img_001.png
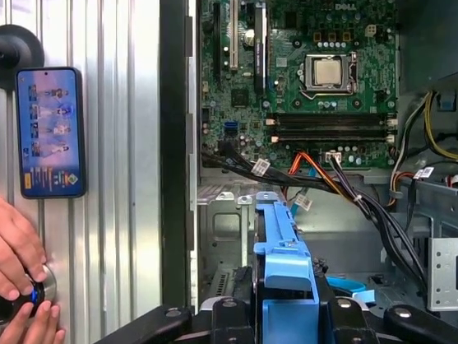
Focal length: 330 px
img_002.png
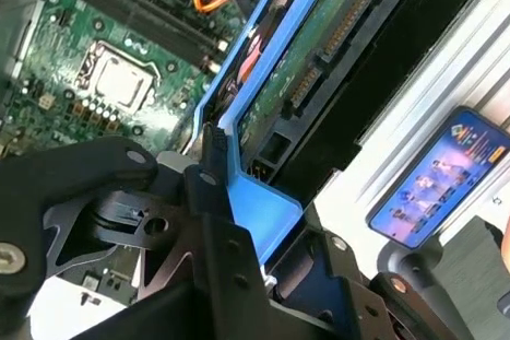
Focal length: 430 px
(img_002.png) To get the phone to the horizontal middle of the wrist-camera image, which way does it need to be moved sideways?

Left

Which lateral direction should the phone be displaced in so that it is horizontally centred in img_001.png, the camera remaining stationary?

Right

